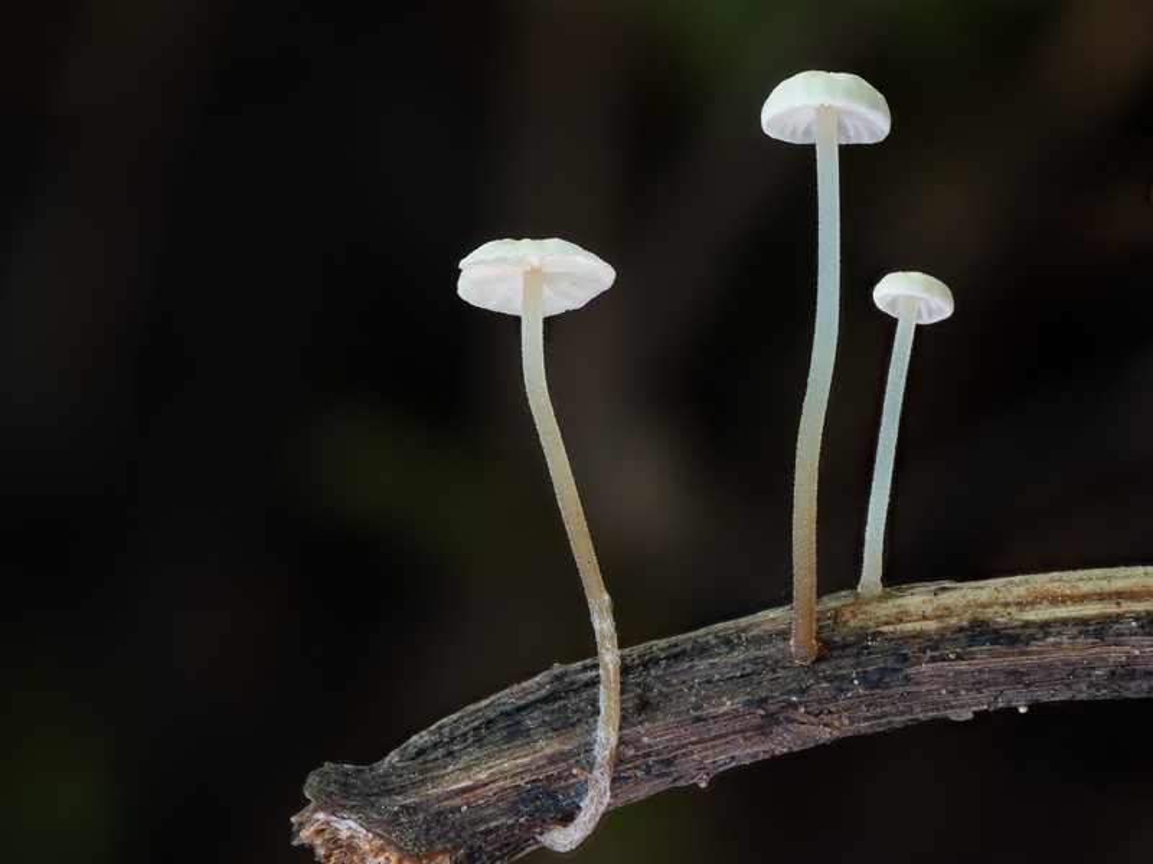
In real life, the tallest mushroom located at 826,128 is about 20 millimetres long.
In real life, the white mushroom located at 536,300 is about 20 millimetres long.
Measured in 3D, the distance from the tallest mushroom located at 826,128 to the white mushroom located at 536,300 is 11 millimetres.
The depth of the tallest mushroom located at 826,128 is 53 millimetres.
